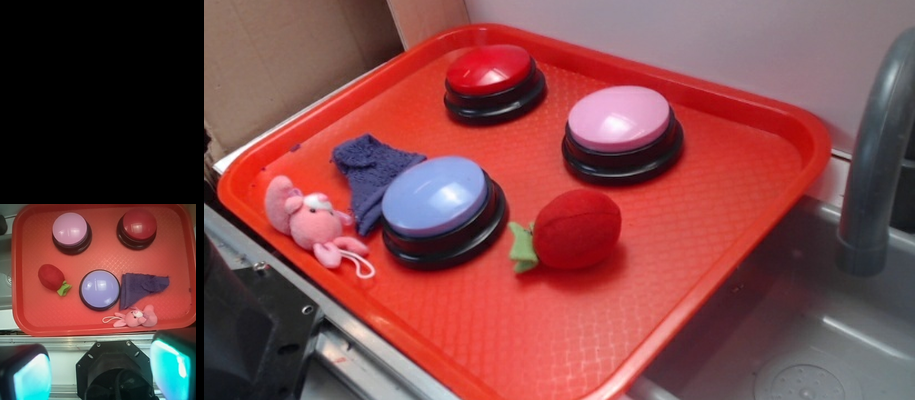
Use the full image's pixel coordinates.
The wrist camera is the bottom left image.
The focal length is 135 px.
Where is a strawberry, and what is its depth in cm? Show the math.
Position in the image: (50, 277)
Endpoints: (39, 268), (68, 290)
Apparent size = √((68 − 39)² + (290 − 268)²) = 36 px
Physical size ≈ 6.9 cm
Depth = focal length × physical size ÷ apparent size = 135 × 6.9 ÷ 36 = 25.9 cm
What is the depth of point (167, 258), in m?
0.299
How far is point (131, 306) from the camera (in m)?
0.290
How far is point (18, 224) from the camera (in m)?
0.291
